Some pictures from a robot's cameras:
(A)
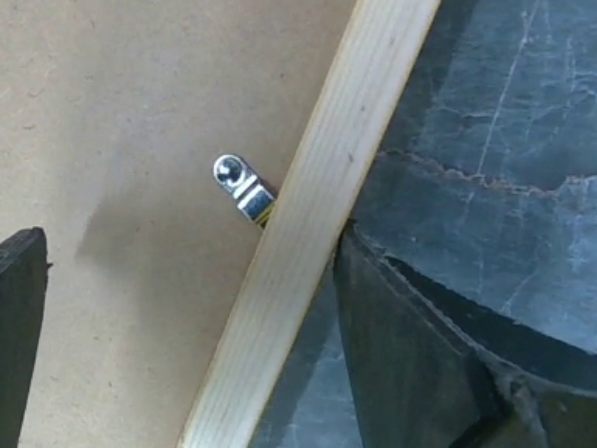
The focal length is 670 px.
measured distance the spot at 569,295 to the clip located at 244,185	75 mm
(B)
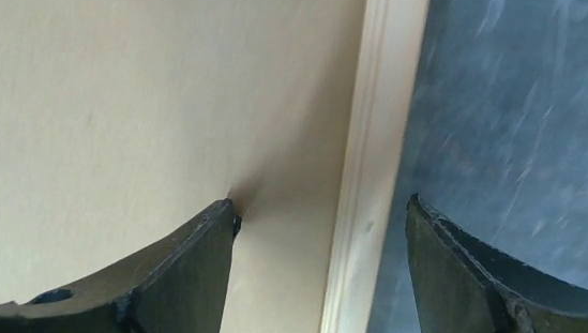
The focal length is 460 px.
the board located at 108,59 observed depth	151 mm
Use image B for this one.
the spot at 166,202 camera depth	167 mm
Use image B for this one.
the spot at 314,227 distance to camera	161 mm
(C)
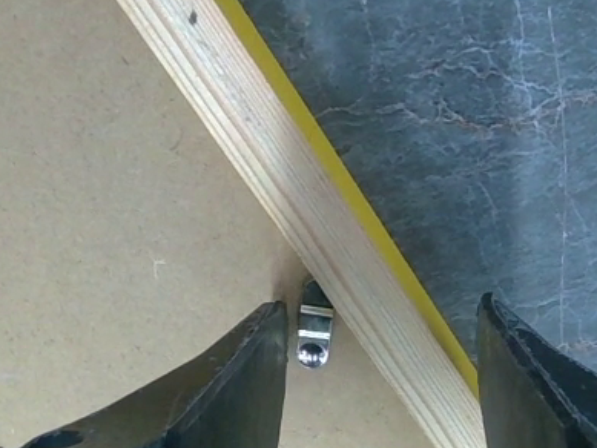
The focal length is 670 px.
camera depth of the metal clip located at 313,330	156 mm
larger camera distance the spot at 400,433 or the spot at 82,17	the spot at 400,433
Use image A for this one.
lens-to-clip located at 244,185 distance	152 mm
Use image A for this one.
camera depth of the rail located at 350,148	135 mm
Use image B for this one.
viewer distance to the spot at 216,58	145 mm
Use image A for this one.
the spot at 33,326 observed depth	129 mm
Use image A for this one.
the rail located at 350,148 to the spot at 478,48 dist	40 mm
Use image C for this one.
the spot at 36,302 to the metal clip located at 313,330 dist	65 mm
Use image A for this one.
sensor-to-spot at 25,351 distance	124 mm
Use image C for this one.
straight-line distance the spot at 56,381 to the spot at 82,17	87 mm
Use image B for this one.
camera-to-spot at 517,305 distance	64 mm
